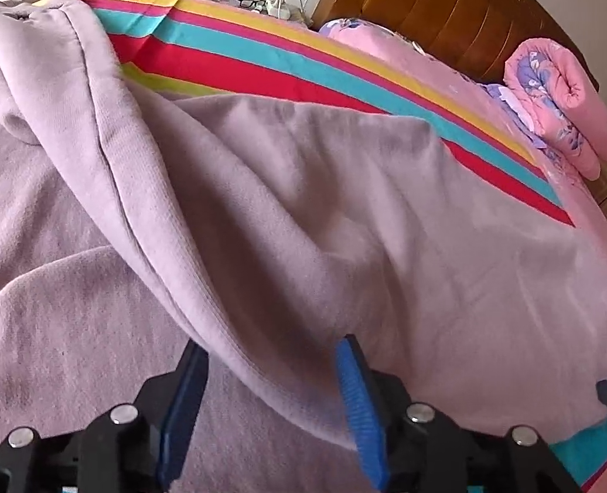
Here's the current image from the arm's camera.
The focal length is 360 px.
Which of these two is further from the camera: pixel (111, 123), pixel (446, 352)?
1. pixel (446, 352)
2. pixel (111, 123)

1. pixel (446, 352)

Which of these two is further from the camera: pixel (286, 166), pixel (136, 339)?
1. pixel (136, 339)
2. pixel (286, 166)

2. pixel (286, 166)

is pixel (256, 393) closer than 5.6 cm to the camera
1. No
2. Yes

1. No

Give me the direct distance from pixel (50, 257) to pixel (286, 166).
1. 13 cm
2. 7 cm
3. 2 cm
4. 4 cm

1. 13 cm

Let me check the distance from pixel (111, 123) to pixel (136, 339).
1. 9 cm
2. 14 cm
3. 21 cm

1. 9 cm

